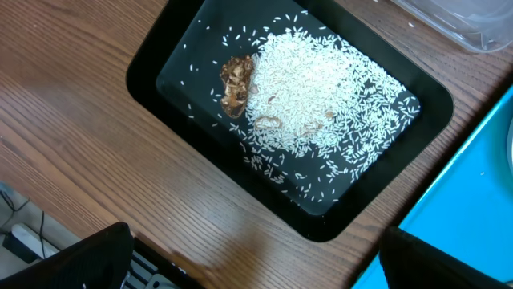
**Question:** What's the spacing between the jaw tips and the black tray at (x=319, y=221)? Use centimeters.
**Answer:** approx 21.2 centimeters

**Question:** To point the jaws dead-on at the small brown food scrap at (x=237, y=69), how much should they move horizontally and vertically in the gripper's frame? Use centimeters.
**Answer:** left: 1.9 centimeters, up: 2.7 centimeters

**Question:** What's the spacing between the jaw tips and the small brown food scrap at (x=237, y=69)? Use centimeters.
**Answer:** approx 19.3 centimeters

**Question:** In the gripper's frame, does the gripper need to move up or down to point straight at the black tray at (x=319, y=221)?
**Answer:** down

